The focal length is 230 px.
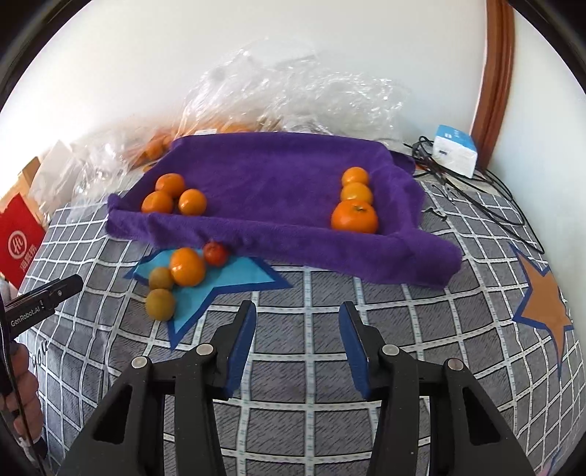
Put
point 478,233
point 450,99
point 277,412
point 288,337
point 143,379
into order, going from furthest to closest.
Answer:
point 450,99, point 478,233, point 288,337, point 277,412, point 143,379

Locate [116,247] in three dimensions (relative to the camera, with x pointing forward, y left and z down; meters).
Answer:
(0.213, 0.224, -0.002)

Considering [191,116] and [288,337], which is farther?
[191,116]

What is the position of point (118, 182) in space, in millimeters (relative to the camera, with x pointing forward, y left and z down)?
(281, 304, -114)

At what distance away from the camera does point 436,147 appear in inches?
12.77

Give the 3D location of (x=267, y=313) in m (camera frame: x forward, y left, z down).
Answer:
(0.168, 0.023, 0.050)

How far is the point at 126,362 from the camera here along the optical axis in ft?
0.419

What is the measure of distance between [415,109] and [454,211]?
307 millimetres

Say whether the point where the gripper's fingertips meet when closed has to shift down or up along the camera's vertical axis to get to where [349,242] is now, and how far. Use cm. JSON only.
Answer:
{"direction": "up", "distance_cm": 4.2}

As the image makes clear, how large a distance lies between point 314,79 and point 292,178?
0.232 meters

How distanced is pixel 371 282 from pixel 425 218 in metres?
0.118

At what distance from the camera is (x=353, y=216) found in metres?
0.187

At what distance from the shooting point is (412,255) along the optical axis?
0.537ft

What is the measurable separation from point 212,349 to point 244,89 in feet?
1.446

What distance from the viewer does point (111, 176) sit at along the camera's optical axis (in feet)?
0.932

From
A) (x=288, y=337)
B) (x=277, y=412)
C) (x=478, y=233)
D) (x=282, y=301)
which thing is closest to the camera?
(x=277, y=412)

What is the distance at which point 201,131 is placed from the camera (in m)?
0.354

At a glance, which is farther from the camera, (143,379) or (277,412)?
(277,412)

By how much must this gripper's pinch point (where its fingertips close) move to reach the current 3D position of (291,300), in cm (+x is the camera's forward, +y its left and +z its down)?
(4.9, 0.6, 0.4)

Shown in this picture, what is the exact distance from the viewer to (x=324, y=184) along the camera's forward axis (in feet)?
0.888

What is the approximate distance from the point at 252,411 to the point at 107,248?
250 millimetres

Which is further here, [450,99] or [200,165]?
[450,99]

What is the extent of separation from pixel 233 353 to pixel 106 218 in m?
0.326

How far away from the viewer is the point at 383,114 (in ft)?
1.116

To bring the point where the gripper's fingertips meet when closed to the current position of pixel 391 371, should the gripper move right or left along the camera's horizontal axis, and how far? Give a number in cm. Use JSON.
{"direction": "right", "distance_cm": 3.2}

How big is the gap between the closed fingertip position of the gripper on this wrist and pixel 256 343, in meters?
0.050

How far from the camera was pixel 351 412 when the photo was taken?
0.385 ft
